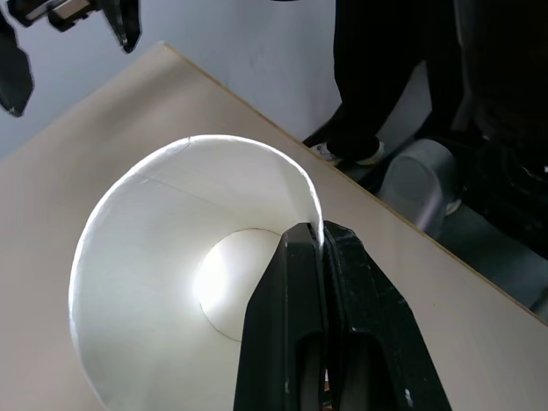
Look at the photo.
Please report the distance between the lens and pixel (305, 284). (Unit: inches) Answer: ~2.6 in
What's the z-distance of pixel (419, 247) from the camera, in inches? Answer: ~11.1 in
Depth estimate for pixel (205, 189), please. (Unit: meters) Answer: ~0.117 m
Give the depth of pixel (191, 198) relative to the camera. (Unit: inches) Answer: ~4.7 in
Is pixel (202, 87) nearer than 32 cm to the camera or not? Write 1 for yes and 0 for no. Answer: 0
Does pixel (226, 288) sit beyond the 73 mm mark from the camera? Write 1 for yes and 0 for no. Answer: 1
